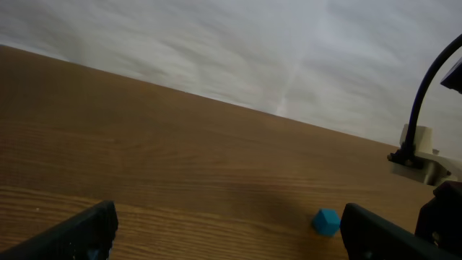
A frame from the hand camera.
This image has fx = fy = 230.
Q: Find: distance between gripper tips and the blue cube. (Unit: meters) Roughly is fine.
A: 0.30
